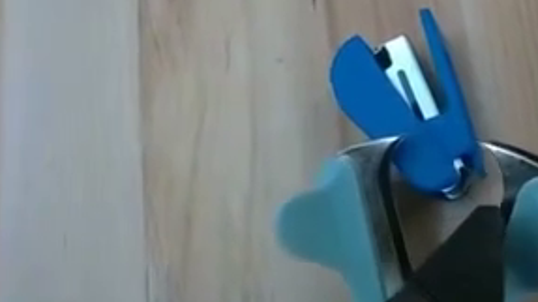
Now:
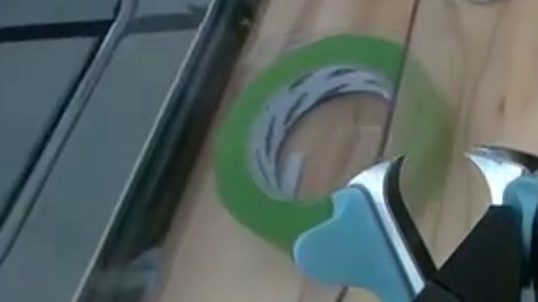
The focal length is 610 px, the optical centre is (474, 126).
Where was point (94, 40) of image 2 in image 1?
out of view
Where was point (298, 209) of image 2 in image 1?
out of view
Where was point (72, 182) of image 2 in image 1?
out of view
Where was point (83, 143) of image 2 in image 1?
out of view
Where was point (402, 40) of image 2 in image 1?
out of view
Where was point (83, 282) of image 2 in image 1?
out of view
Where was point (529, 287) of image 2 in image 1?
on the gripper
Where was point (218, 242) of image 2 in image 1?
out of view
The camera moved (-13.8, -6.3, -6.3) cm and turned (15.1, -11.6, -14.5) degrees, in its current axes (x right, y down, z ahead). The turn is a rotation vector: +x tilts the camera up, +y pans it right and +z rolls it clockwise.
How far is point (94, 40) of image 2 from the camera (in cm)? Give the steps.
Same point in image 1: out of view, so can't triangulate
Depth ~ 186.9 cm
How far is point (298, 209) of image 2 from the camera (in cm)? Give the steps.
Same point in image 1: out of view, so can't triangulate
Depth ~ 29.1 cm
